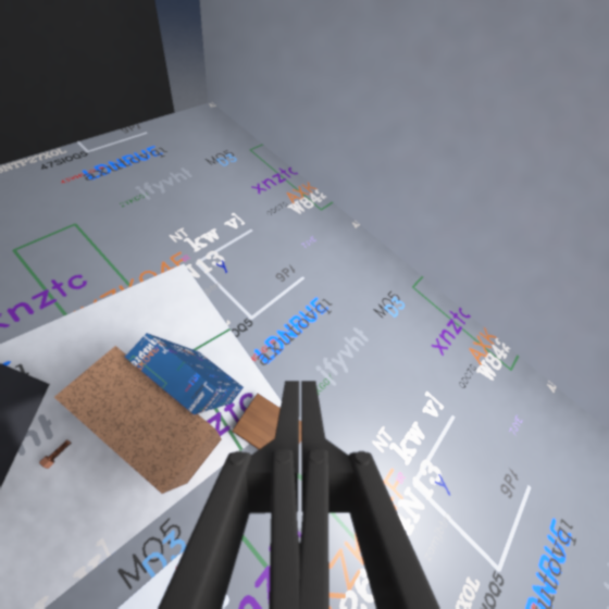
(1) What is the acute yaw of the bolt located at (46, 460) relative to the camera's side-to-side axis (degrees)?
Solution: 55°
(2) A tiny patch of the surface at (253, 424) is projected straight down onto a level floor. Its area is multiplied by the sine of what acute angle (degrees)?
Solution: 90°
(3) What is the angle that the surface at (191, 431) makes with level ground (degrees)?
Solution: 0°
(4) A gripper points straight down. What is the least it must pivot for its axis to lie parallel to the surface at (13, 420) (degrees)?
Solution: 0°
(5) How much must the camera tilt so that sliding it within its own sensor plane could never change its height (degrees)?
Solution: 31°
